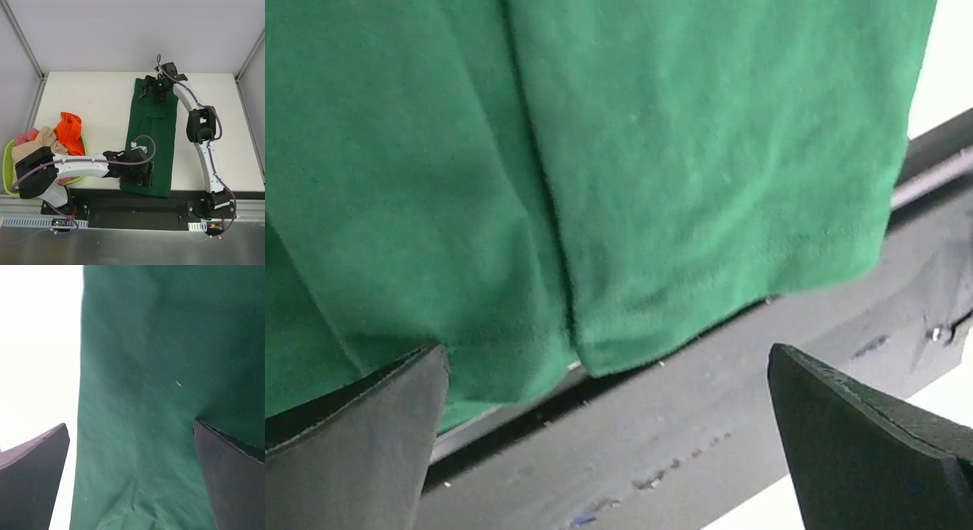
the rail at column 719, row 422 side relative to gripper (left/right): right
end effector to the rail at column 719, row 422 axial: 2.5 centimeters
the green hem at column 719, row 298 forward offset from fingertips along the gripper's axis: 3.8 centimeters
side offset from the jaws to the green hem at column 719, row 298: right: 4.2 centimeters
